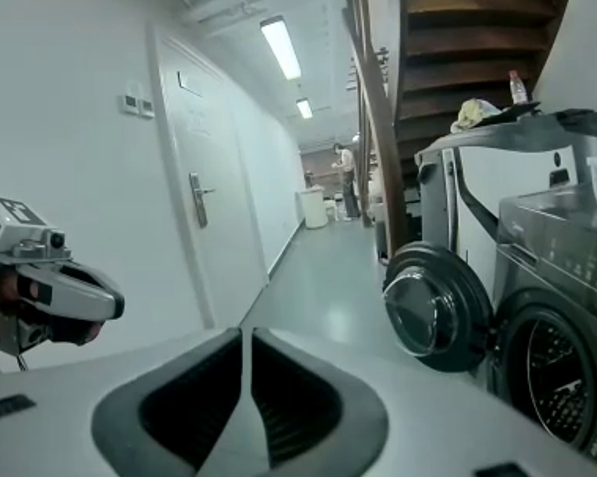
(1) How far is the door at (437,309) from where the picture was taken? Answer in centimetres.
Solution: 69.8 centimetres
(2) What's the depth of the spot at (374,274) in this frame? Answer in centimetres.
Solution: 232.8 centimetres
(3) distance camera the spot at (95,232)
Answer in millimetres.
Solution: 642 millimetres
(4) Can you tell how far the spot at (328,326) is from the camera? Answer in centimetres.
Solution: 162.6 centimetres
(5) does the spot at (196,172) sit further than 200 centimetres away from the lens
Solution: no
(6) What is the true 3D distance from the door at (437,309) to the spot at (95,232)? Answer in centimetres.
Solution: 116.0 centimetres
